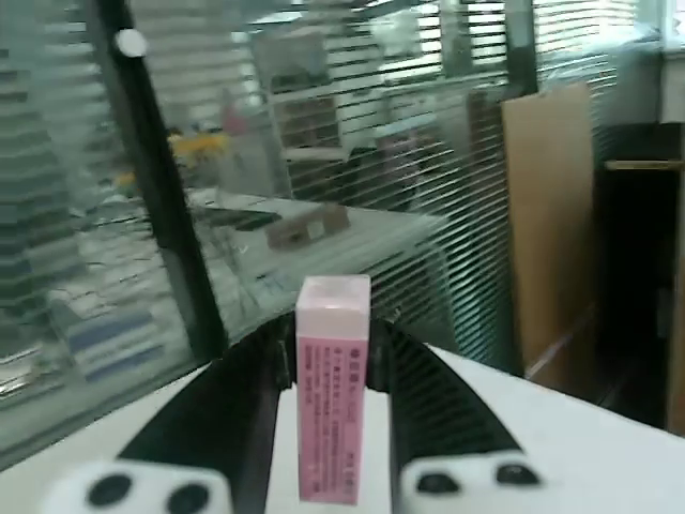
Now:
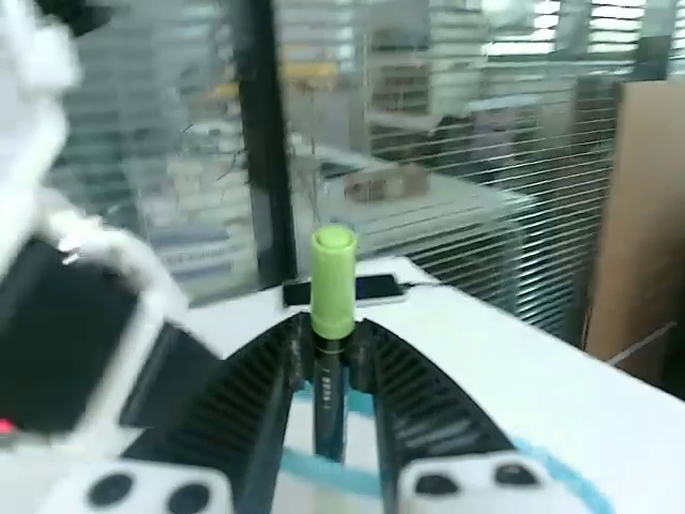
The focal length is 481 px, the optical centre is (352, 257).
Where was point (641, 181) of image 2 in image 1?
[537, 182]
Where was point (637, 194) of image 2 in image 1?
[535, 194]
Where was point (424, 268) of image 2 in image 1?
hidden
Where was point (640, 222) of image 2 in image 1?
[544, 218]
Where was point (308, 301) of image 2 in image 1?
hidden
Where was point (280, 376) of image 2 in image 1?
on the gripper
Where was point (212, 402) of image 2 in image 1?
on the gripper
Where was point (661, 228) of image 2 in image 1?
[565, 219]
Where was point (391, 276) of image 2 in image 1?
hidden
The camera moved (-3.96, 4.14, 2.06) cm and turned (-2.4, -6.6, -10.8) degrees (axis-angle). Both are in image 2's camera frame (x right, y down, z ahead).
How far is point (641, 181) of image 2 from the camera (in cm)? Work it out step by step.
In image 1: (537, 182)
Lens distortion: small
Without the rotation = (537, 182) rotated by (2.4, 6.6, 10.8) degrees = (619, 200)
Shift in x = 619 - 641 = -22 px
Pixels from centre = 619 - 352 = 267 px
Depth = (focal length * move right - pixels from centre * move ahead) / shift = (481 * (-3.96) - 267 * 2.06) / (-22) = (-1904.76 - 550.02) / (-22) = -2454.78 / (-22) = 111.6 cm
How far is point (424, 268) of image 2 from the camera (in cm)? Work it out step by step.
In image 1: hidden, so can't triangulate
Depth by eye: about 90.8 cm
